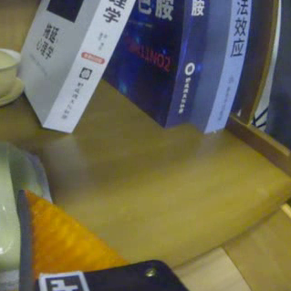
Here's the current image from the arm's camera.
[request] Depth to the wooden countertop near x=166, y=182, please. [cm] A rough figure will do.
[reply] 25cm
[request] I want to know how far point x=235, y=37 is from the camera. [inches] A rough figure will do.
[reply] 10in
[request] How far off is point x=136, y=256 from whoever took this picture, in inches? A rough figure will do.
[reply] 7in
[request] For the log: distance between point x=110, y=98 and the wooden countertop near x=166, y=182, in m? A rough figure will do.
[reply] 0.16m
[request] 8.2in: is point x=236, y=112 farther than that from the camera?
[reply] yes
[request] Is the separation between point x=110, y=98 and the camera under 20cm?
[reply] no
